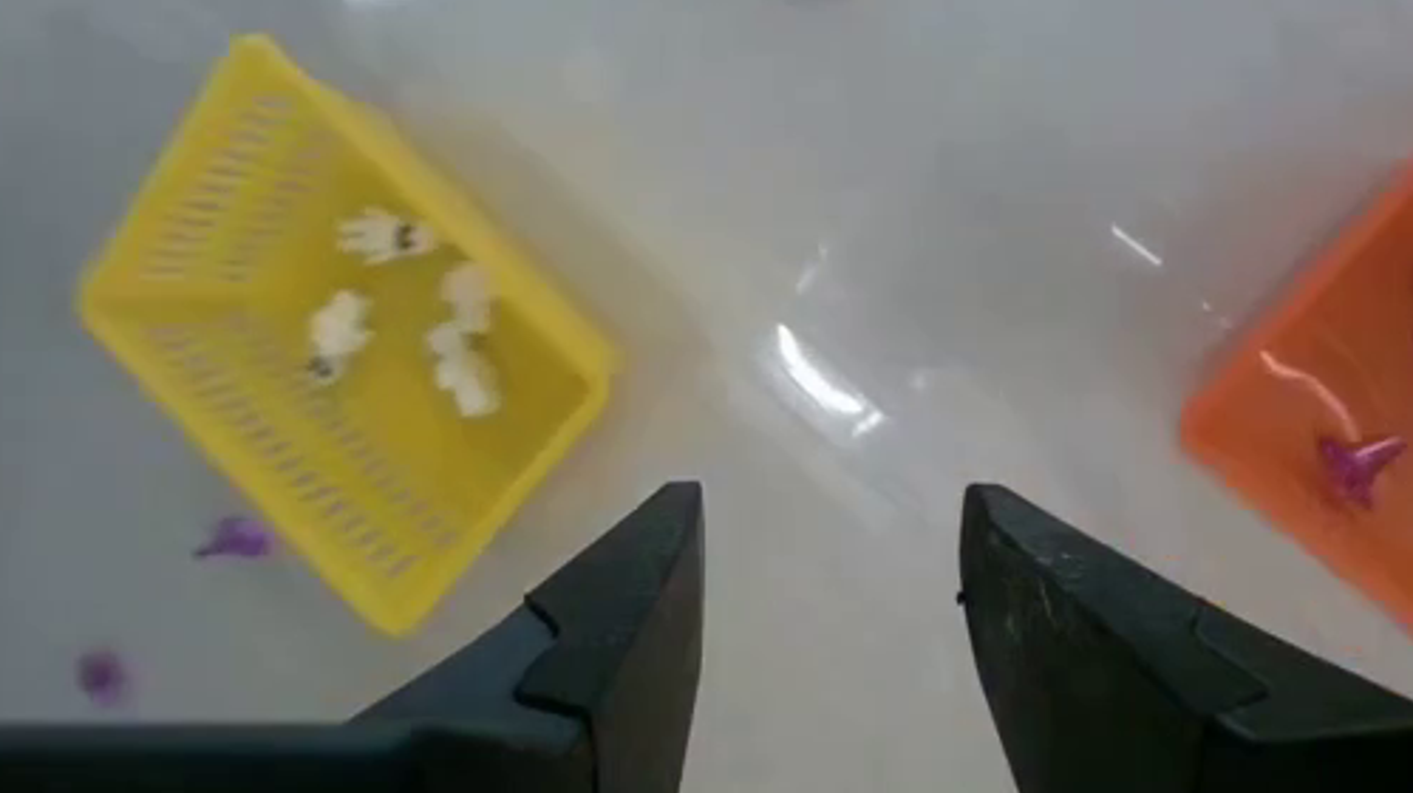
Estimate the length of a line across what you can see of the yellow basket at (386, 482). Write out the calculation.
Physical span ≈ 15.1 cm
Edge pixels: (164, 155), (516, 508)
Span in pixels = √((516 - 164)² + (508 - 155)²) = 499 px
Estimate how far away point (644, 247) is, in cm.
30.3
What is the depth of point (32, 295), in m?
0.367
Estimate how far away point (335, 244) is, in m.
0.323
